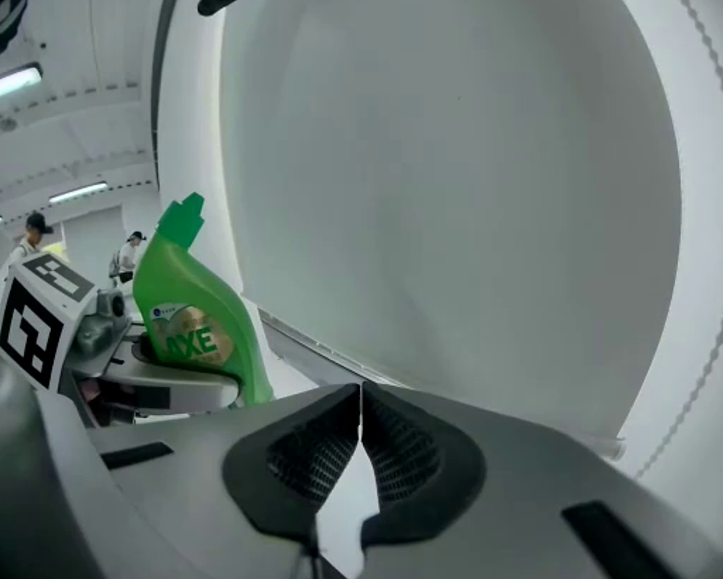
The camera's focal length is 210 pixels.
<question>Where along the depth axis is pixel (534,256), counting from the camera?</question>
<answer>5.0 in.</answer>
<question>Estimate how far from the lens pixel (527,133) is.</question>
<answer>3.9 in.</answer>
<question>Now find how far pixel (432,222) is from pixel (247,140).</question>
<answer>16.3 in.</answer>
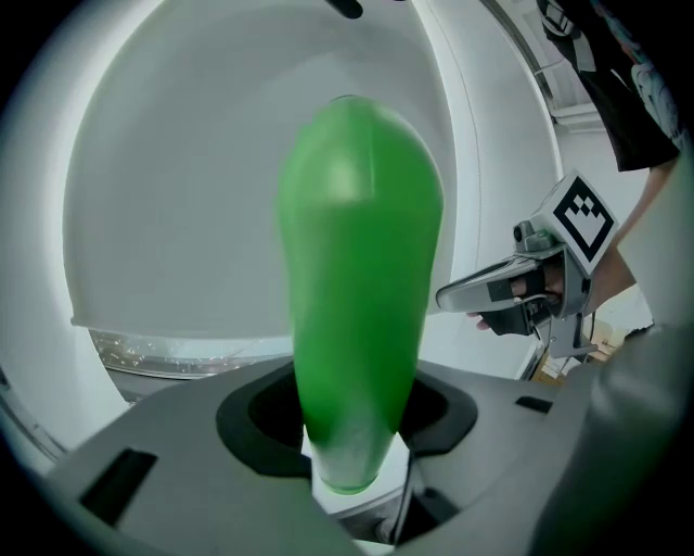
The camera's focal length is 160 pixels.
<question>Where along the depth axis is pixel (230,338), counting from the camera?</question>
<answer>8.2 in.</answer>
<question>Estimate how far from the lens pixel (420,384) is.</question>
<answer>2.5 in.</answer>
<question>Now find how far pixel (420,384) is from pixel (260,136).</question>
<answer>11.7 in.</answer>
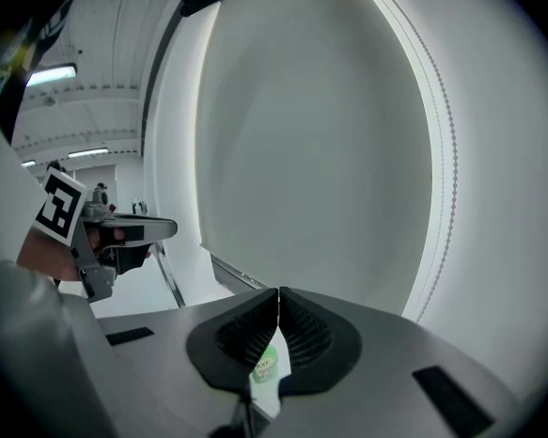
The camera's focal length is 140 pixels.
<question>Where along the depth axis is pixel (251,206), counting from the camera?</question>
<answer>14.1 in.</answer>
<question>Estimate how far from the lens pixel (189,273) is.</question>
<answer>25.7 in.</answer>
<question>Now find how far pixel (251,206) is from pixel (189,273).</question>
<answer>22.7 in.</answer>
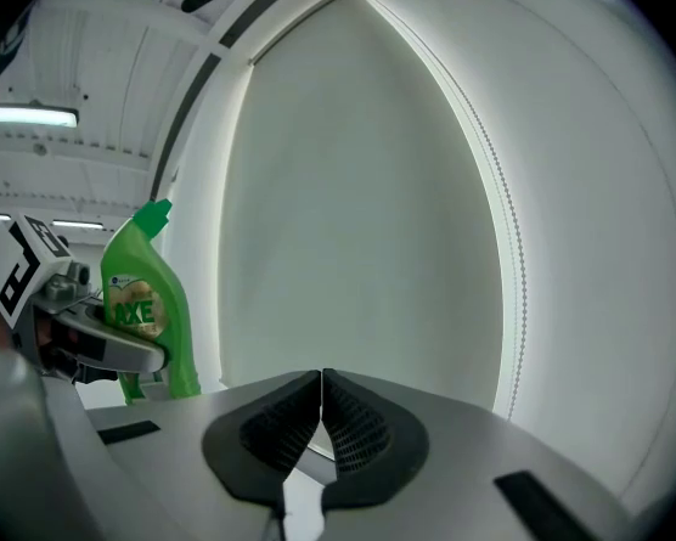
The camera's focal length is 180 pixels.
<question>Where along the depth axis is pixel (227,196), counting from the camera?</question>
<answer>23.9 in.</answer>
<question>Estimate how far from the lens pixel (369,275) is.</question>
<answer>11.4 in.</answer>
<question>Now find how far pixel (471,208) is from pixel (227,196).</question>
<answer>29.2 in.</answer>
